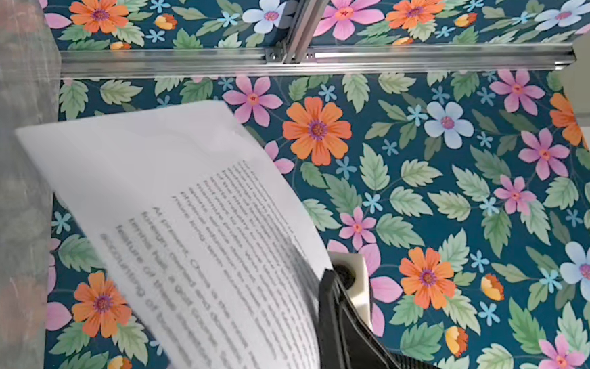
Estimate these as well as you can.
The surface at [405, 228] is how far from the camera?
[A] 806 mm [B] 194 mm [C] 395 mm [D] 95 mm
A
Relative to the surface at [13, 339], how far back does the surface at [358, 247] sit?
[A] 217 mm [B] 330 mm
B
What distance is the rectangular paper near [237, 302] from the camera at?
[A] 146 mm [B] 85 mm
A
